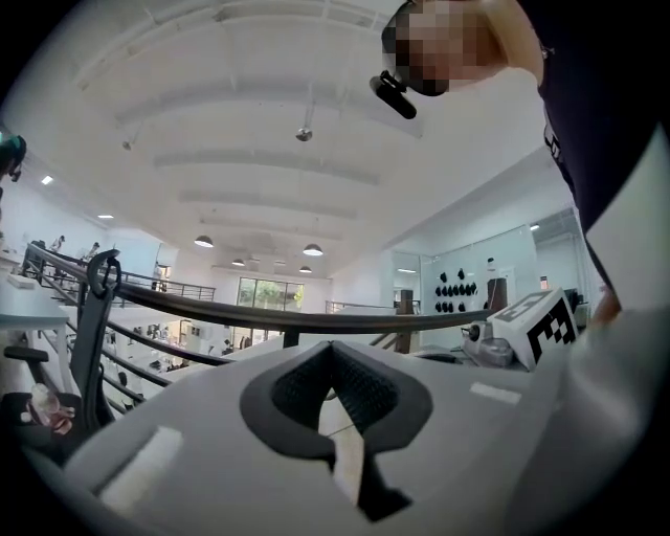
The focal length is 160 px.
Prompt: Determine whether point column 377, row 286 or point column 401, row 201 is closer to the camera. Answer in a sentence.
Response: In the comparison between point column 377, row 286 and point column 401, row 201, the closer to the camera is point column 401, row 201.

Prompt: Determine whether point column 191, row 228 or point column 391, row 211 is closer to the camera. Answer in a sentence.
Response: In the comparison between point column 191, row 228 and point column 391, row 211, the closer to the camera is point column 391, row 211.

Prompt: Determine whether point column 363, row 123 or point column 337, row 148 is closer to the camera. Answer in a sentence.
Response: In the comparison between point column 363, row 123 and point column 337, row 148, the closer to the camera is point column 363, row 123.

